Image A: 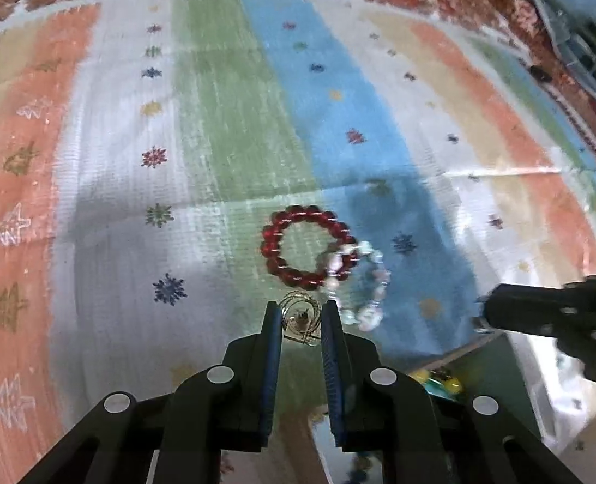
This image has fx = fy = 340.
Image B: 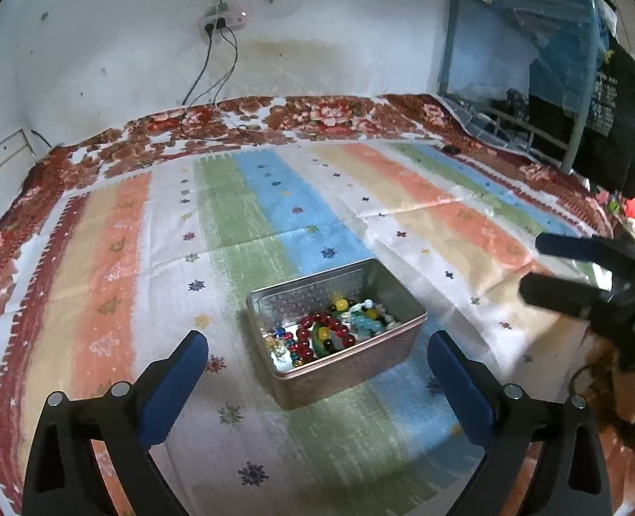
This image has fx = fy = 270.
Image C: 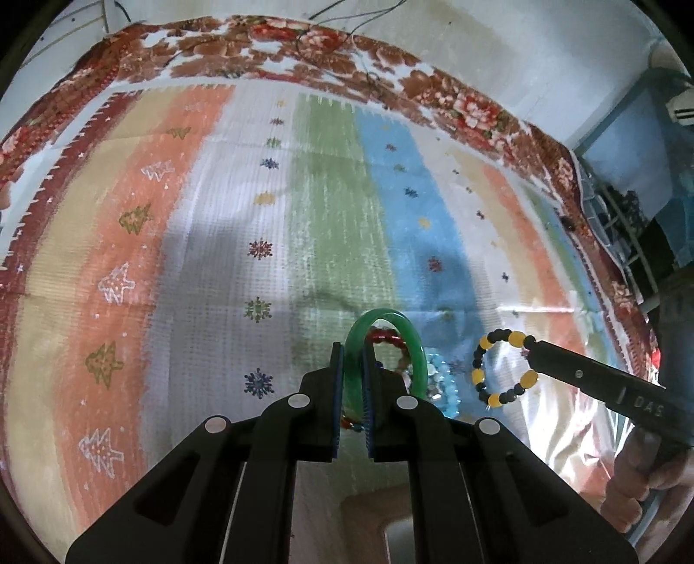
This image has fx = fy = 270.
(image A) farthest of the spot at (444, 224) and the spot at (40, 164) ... spot at (444, 224)
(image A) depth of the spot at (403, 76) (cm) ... 40.8
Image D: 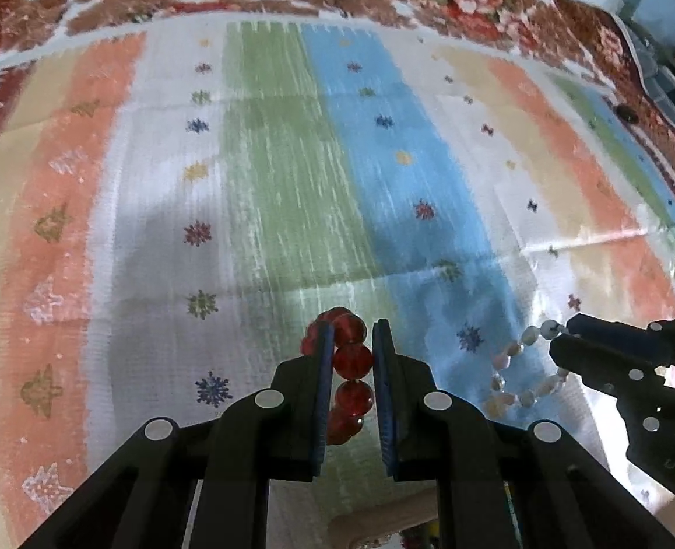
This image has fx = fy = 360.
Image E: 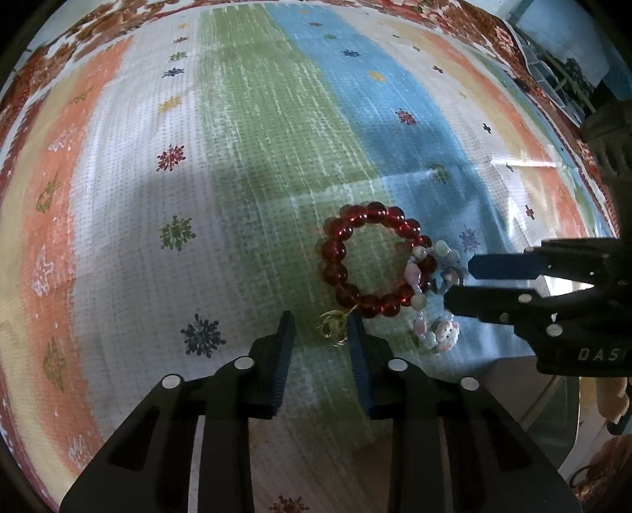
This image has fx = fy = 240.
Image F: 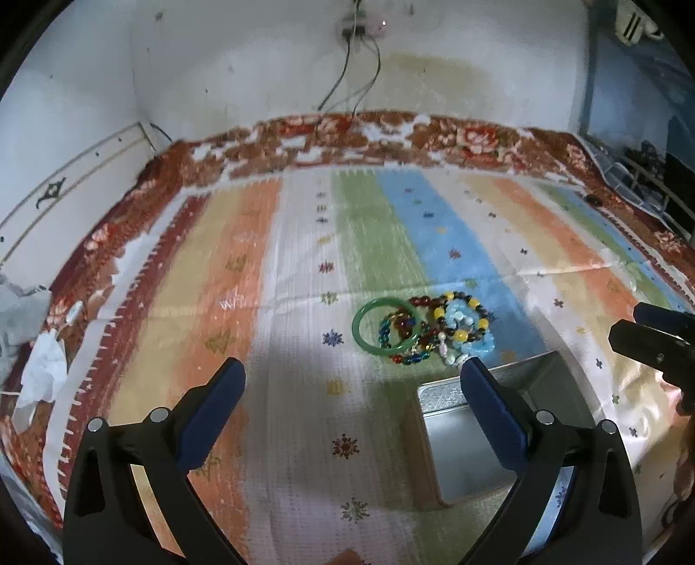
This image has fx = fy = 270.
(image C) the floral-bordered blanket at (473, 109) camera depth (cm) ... 64.3
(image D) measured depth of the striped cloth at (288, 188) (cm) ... 29.1
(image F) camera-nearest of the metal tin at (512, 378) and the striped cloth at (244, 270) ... metal tin
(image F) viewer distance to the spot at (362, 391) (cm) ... 24.0
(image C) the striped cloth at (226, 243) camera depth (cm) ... 21.7
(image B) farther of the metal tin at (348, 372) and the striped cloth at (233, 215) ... striped cloth
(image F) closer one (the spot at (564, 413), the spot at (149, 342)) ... spot at (564, 413)
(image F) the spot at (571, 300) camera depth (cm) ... 31.0
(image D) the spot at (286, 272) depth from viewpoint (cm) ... 25.8
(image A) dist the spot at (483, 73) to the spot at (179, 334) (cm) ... 65.7
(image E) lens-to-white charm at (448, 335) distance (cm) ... 13.4
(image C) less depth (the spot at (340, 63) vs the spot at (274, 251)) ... spot at (274, 251)
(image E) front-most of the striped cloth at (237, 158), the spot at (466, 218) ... striped cloth at (237, 158)
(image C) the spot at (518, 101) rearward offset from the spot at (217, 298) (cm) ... 54.3
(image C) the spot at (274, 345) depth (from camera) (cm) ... 19.7
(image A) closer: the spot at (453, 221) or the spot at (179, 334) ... spot at (179, 334)
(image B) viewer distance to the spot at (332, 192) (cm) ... 53.6
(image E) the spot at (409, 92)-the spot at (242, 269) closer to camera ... spot at (242, 269)
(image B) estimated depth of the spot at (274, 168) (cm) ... 62.3
